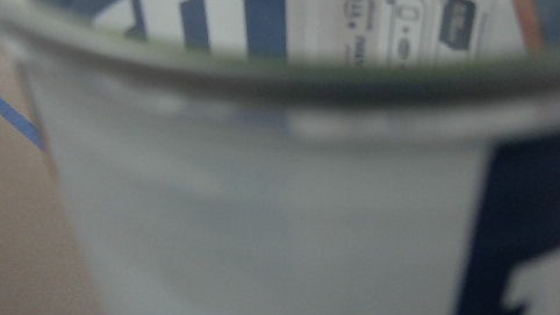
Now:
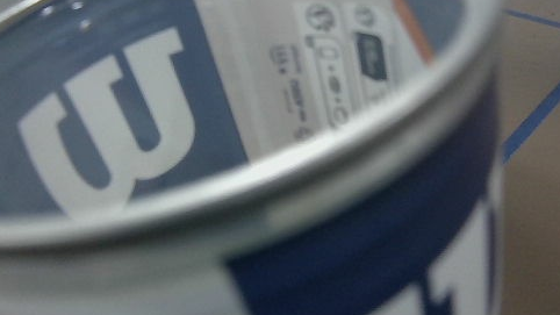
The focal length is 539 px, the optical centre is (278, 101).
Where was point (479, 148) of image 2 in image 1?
on the gripper
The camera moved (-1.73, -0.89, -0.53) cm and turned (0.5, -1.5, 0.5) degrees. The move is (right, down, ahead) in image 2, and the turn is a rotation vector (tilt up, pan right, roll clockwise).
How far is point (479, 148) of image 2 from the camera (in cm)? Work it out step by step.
In image 1: it moves with the camera, so can't triangulate
Depth ≈ 11.9 cm
